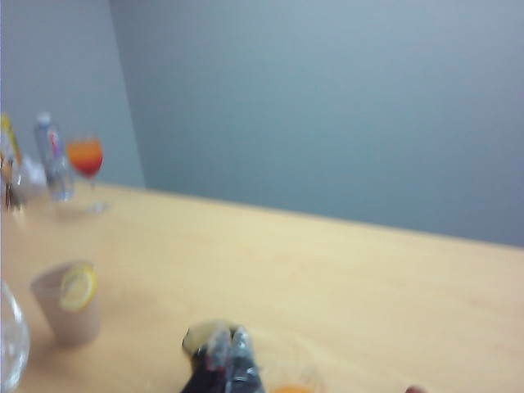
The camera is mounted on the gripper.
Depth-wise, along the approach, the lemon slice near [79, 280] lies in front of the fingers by 26.0 cm.
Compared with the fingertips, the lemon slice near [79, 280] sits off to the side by 22.0 cm left.
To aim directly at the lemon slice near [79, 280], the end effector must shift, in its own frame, down.
